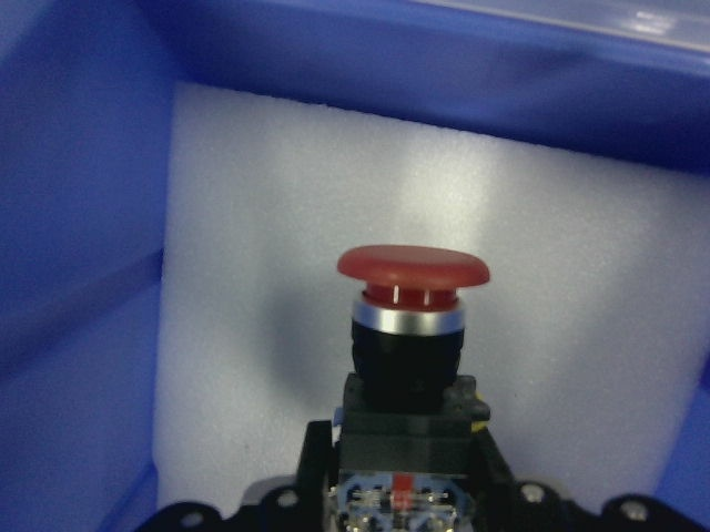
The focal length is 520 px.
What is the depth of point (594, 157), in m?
0.15
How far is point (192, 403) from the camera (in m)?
0.18
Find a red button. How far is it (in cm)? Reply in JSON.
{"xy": [413, 277], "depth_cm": 12.9}
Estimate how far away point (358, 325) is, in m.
0.14
